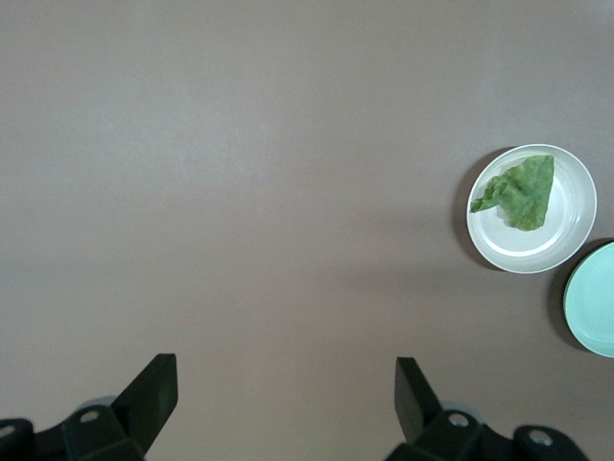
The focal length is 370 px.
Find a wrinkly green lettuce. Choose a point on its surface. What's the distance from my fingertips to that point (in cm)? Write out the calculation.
Where the fingertips would meet: at (286, 375), depth ≈ 16.4 cm
Wrinkly green lettuce: at (521, 191), depth ≈ 56.0 cm
Forward = object depth - fingertip depth = 56.0 - 16.4 = 39.6 cm
Right of the fingertips ≈ 33.1 cm
Down from the fingertips ≈ -12.7 cm
Total distance = sqrt(forward^2 + right^2 + down^2) = sqrt(39.6^2 + 33.1^2 + (-12.7)^2) = 53.2 cm
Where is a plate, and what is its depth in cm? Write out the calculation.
Position in the image: (514, 250)
Edge pixels: (531, 144), (531, 272)
Apparent size = 272 - 144 = 128 px
Actual size ≈ 19.6 cm
Depth = focal length * actual size / apparent size = 370 * 19.6 / 128 = 56.7 cm
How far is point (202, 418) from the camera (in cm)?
64.3
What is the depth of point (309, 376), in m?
0.631
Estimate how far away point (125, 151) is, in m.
0.572
